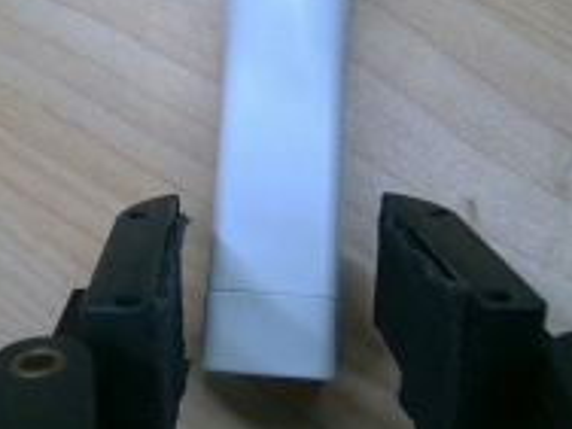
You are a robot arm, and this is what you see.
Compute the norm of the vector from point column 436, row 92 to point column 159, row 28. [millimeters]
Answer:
55
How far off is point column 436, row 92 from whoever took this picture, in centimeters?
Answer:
12.9
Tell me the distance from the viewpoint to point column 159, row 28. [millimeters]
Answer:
130
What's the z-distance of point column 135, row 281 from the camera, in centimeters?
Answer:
7.2
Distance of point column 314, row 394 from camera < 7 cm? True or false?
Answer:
false
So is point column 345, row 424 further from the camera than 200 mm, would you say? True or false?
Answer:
false
